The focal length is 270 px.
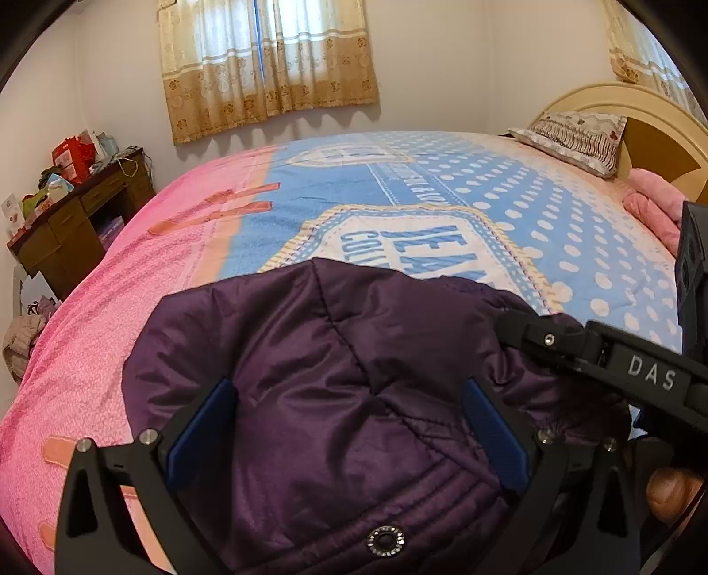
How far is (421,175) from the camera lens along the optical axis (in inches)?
20.05

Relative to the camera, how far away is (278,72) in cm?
120.6

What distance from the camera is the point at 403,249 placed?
315mm

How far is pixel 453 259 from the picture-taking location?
0.291 m

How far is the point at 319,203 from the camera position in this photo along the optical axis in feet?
1.408

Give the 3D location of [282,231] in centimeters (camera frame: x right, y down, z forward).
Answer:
(-9.1, -10.2, 38.0)

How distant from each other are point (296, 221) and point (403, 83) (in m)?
1.729

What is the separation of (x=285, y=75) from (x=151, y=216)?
1404 millimetres

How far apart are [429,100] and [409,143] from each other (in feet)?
3.876

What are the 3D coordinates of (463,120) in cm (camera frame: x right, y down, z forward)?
(87.3, -134.6, 154.9)

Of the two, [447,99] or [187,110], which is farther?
[447,99]

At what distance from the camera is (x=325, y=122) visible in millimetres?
1533

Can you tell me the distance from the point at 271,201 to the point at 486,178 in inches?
17.95

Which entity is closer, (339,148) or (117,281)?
(117,281)

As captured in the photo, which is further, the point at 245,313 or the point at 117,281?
the point at 117,281

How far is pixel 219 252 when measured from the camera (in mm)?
352

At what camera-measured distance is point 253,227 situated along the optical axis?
0.398 meters
